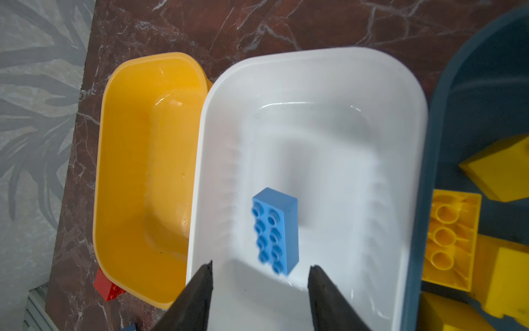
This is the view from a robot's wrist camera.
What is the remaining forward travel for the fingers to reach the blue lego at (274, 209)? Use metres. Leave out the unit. 0.053
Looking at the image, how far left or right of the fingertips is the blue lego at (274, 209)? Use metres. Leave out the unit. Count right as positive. +0.015
